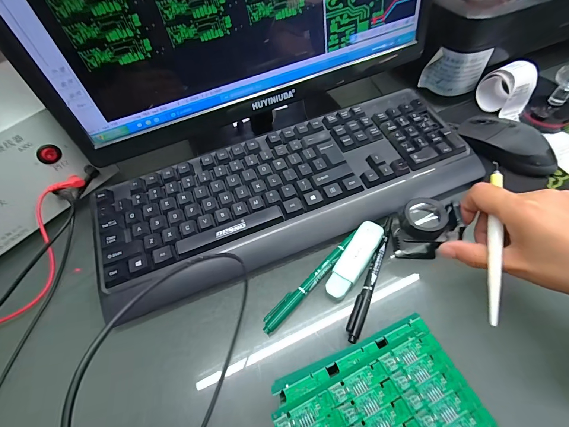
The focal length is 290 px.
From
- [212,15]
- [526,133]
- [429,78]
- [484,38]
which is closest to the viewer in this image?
[212,15]

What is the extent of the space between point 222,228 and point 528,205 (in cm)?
26.2

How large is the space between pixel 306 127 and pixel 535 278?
0.272 metres

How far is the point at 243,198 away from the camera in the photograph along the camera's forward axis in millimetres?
319

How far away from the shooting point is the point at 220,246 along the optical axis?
0.979 feet

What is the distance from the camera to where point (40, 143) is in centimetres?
31.0

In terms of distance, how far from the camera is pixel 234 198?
1.049 feet

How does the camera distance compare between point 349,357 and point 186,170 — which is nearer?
point 349,357

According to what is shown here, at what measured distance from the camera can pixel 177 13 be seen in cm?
26.8

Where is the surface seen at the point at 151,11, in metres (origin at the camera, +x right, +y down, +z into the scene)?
(-0.120, -0.182, 0.259)

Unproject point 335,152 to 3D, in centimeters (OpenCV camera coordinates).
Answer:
(6.1, -7.4, 34.7)

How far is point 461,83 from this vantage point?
415 millimetres

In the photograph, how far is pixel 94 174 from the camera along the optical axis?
14.04 inches

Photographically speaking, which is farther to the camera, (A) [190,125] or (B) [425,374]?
(A) [190,125]

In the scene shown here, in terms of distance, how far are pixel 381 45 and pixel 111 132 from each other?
341 mm

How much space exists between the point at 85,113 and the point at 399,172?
13.34 inches

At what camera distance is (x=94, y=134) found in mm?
307

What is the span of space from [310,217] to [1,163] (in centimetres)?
31.5

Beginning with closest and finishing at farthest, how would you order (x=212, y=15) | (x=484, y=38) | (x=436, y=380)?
1. (x=436, y=380)
2. (x=212, y=15)
3. (x=484, y=38)

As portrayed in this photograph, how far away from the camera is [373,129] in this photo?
0.362 meters

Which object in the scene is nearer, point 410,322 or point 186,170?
point 410,322

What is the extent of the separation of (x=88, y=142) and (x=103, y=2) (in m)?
0.135

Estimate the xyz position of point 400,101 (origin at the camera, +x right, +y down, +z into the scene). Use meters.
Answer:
(0.156, -0.150, 0.389)
